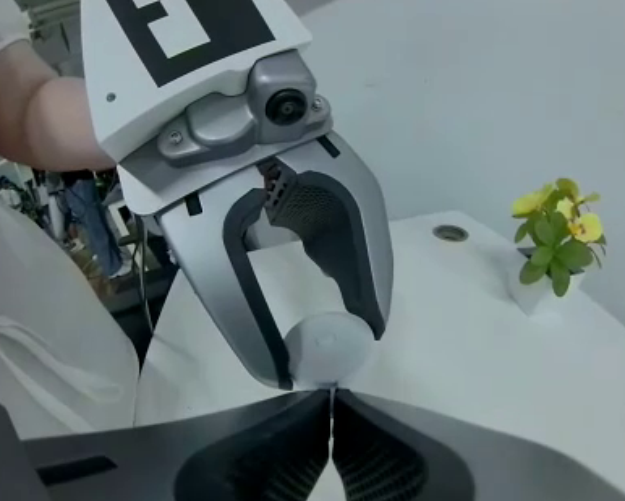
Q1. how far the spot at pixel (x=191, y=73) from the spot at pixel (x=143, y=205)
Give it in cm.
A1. 6.6 cm

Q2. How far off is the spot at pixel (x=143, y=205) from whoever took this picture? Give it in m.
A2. 0.113 m

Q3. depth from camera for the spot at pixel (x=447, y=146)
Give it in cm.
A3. 54.1 cm

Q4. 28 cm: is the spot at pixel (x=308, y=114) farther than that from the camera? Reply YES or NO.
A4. NO

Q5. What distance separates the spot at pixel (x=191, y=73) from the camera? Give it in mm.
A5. 91 mm

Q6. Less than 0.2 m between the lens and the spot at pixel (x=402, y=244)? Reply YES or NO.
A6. NO

